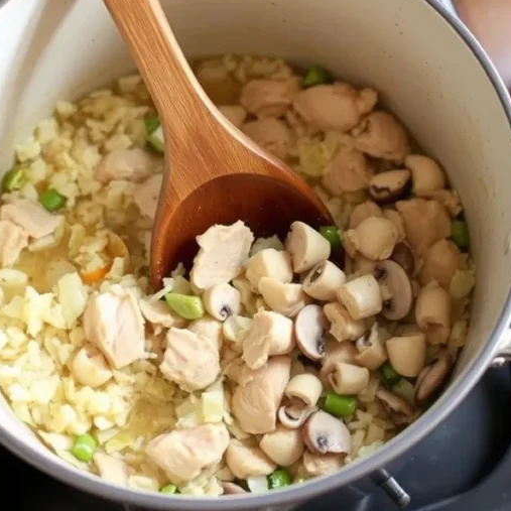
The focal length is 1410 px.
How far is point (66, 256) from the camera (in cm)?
76.5
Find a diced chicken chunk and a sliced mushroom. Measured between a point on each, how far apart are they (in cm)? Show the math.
Diced chicken chunk: pixel (187, 451), depth ≈ 68.7 cm
Sliced mushroom: pixel (433, 312), depth ≈ 71.7 cm
Gap across the image ≈ 13.9 cm
Depth gap = 71.7 - 68.7 = 3.0 cm
Distance = √(gap across the image² + depth gap²) = √(13.9² + 3.0²) = 14.2 cm
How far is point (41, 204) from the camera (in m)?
0.771
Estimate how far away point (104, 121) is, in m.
0.793
